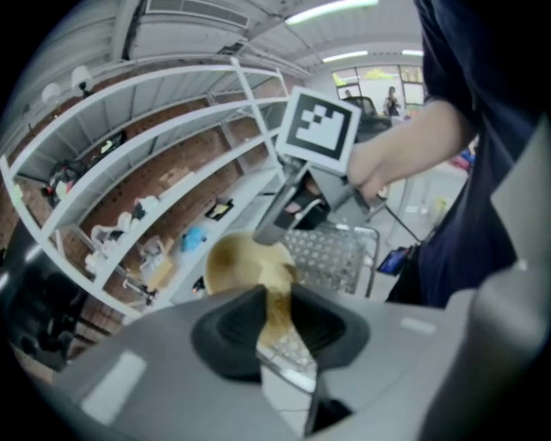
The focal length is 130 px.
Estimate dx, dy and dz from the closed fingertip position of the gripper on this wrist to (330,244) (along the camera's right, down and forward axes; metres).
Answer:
(0.217, 0.047, 0.407)

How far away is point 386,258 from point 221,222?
3.518ft

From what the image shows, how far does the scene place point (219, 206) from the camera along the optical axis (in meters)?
1.17

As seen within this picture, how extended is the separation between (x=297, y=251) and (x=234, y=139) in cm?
171.3

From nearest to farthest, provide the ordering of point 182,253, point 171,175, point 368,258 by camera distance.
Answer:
point 368,258 → point 171,175 → point 182,253

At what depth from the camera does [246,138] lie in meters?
1.77

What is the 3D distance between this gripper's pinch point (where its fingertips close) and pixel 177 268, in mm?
1004

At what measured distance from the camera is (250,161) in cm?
189.9

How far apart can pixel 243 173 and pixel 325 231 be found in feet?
5.44

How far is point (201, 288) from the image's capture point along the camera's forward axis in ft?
3.35

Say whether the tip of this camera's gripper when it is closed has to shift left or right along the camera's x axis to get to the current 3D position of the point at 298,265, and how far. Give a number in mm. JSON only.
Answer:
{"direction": "right", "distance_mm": 79}

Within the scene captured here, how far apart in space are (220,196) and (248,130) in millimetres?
1198

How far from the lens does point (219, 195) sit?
5.255 ft

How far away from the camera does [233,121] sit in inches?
60.49

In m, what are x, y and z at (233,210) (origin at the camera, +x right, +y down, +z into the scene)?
(-0.373, -0.084, 1.093)

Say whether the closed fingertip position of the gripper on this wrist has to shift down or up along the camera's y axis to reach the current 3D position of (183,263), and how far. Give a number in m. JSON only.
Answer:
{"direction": "down", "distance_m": 0.261}

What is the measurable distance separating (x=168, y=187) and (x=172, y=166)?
25.17 inches

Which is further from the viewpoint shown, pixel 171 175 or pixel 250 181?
pixel 250 181

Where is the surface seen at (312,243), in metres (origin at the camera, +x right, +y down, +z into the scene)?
(0.156, 0.101, 0.551)

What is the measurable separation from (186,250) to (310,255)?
3.090 ft

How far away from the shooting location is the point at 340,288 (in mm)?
376

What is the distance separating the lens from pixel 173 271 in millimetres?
728

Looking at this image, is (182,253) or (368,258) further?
(182,253)

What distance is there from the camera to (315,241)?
552 mm

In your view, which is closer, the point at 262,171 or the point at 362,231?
the point at 362,231

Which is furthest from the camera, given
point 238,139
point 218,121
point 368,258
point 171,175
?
point 238,139

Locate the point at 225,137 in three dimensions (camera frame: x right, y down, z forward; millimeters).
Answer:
(-697, -1126, 1513)
